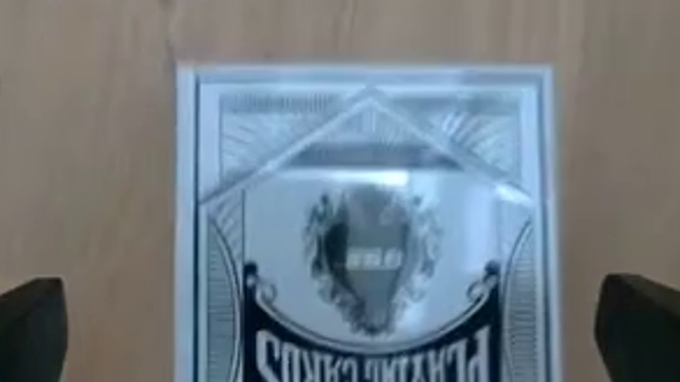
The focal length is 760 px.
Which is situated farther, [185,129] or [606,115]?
[606,115]

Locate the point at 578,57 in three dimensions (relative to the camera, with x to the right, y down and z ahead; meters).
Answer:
(0.048, -0.027, 0.158)

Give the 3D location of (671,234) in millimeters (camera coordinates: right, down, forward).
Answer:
(65, 8, 157)

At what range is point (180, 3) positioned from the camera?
0.488ft

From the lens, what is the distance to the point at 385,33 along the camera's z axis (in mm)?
153

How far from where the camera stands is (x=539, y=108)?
133 millimetres

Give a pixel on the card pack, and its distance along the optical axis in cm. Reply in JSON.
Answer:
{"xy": [369, 324], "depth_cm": 12.5}

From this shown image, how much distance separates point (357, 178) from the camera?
5.04 inches

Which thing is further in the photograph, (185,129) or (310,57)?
(310,57)

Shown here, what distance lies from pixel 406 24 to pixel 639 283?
7.2 cm

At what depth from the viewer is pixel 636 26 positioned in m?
0.160

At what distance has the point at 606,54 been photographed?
0.159 metres

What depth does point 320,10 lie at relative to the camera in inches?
5.99

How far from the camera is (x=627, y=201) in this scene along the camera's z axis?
157 mm

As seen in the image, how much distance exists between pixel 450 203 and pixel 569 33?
53mm

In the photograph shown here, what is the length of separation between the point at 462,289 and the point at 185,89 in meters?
0.058

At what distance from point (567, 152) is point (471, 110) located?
34mm
